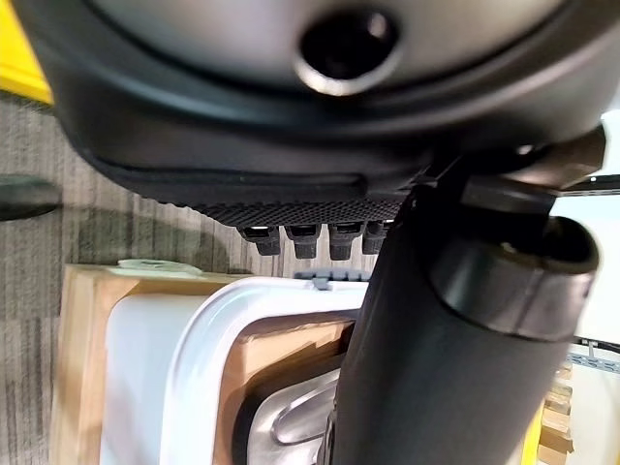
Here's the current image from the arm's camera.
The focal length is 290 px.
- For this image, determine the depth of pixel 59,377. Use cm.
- Pixel 59,377 sits about 46.7 cm away.
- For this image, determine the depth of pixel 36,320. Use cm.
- Pixel 36,320 sits about 51.8 cm away.
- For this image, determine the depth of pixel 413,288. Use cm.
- Pixel 413,288 sits about 6.5 cm away.
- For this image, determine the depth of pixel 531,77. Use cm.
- Pixel 531,77 sits about 4.1 cm away.
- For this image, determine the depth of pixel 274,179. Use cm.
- Pixel 274,179 sits about 6.3 cm away.
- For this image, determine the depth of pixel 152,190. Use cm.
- Pixel 152,190 sits about 6.6 cm away.
